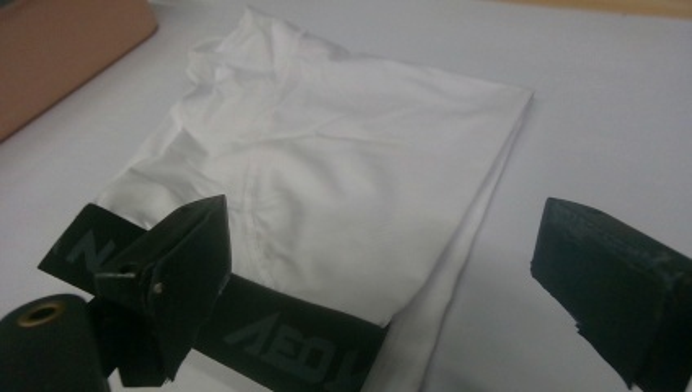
Prompt: If you stretched a string from point column 278, row 111 straight to point column 358, row 361, how long would it be, in inches? Tell me briefly.
Response: Approximately 6.7in.

Prompt: nearer the camera? point column 278, row 111 or point column 358, row 222
Answer in a sentence.
Response: The nearer one is point column 358, row 222.

Prompt: Under 10in from the camera, point column 358, row 361?
Response: yes

Prompt: What depth does the camera see point column 356, row 187 at, in inches? Tell me briefly.
Response: Depth: 7.8in.

Prompt: Is the camera more than 4.6in away from point column 167, row 182?
Response: yes

Prompt: What is the distance between the camera and point column 343, row 188, in inches? Answer in a sentence.
Response: Point column 343, row 188 sits about 7.9in away.

Prompt: Can you estimate how far point column 596, row 160 is from point column 358, row 222, in inches? Tell me briefly.
Response: About 5.4in, straight-line.

